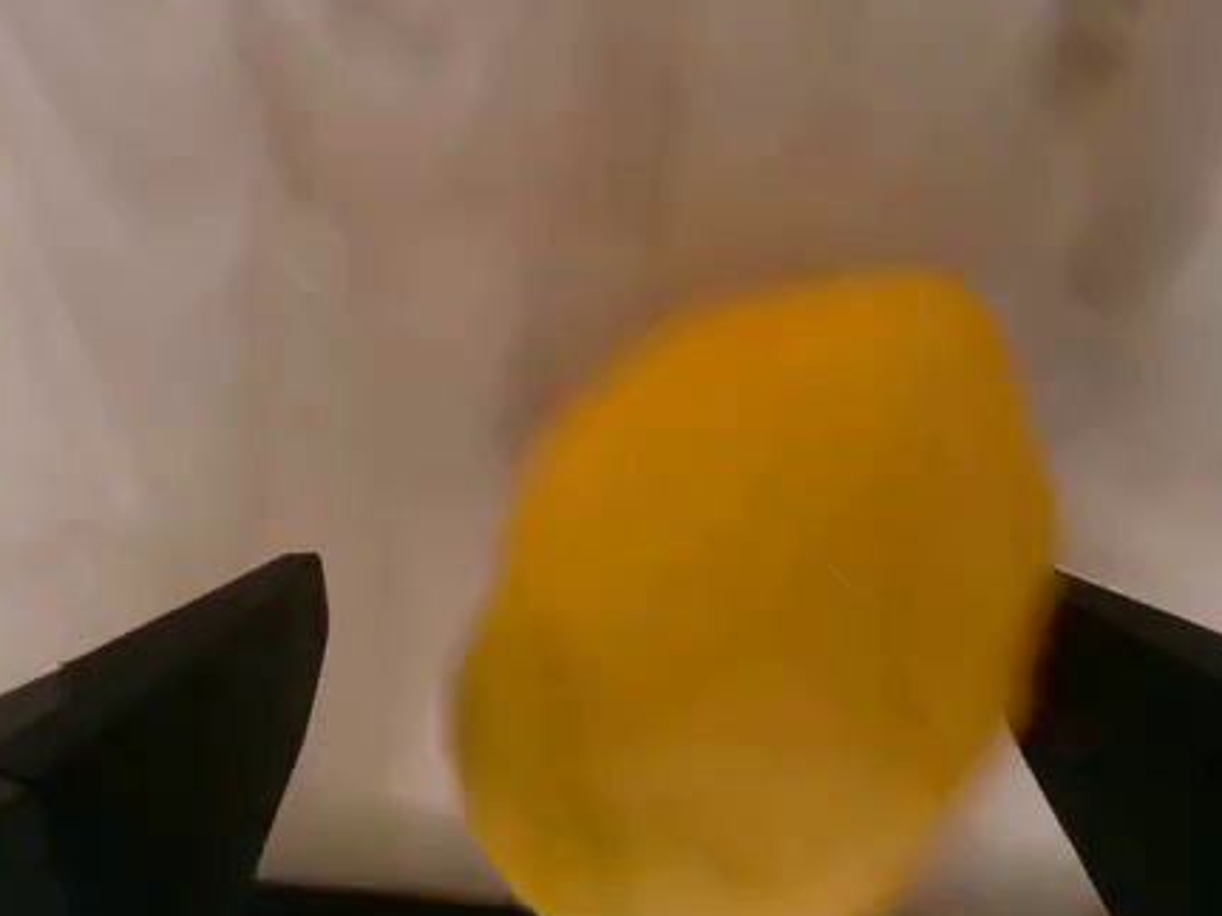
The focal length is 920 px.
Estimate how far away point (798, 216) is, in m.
0.103
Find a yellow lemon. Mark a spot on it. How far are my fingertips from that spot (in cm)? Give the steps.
Where the fingertips would meet: at (648, 609), depth ≈ 11.0 cm
Yellow lemon: at (752, 611), depth ≈ 8.0 cm
Forward = object depth - fingertip depth = 8.0 - 11.0 = -3.0 cm
Right of the fingertips ≈ 0.6 cm
Down from the fingertips ≈ -0.5 cm
Straight-line distance = √(forward² + right² + down²) = √((-3.0)² + 0.6² + (-0.5)²) = 3.1 cm
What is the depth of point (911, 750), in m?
0.081
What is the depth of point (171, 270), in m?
0.109
